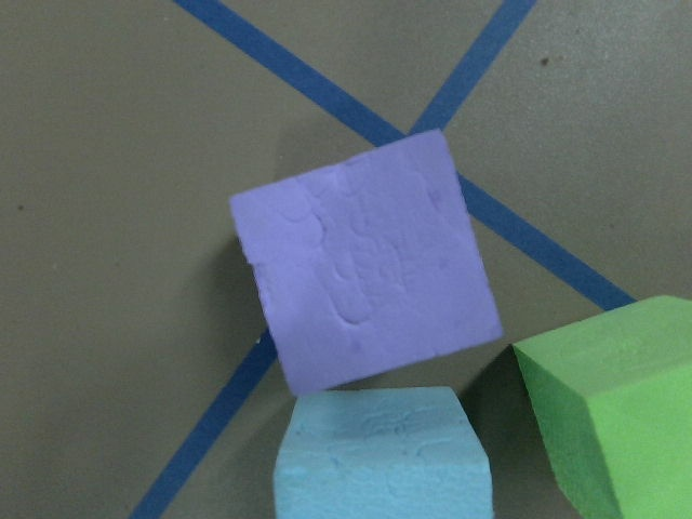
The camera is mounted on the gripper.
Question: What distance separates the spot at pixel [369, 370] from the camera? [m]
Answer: The depth is 0.14 m.

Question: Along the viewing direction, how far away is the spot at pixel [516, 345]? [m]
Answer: The camera is 0.19 m from the spot at pixel [516, 345].

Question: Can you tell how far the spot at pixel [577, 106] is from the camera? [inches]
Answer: Around 7 in.

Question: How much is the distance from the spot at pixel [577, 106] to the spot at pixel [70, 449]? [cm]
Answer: approx 24 cm

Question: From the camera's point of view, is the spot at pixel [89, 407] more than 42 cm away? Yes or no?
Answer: no

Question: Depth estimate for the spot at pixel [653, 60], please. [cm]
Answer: Somewhere near 18 cm.

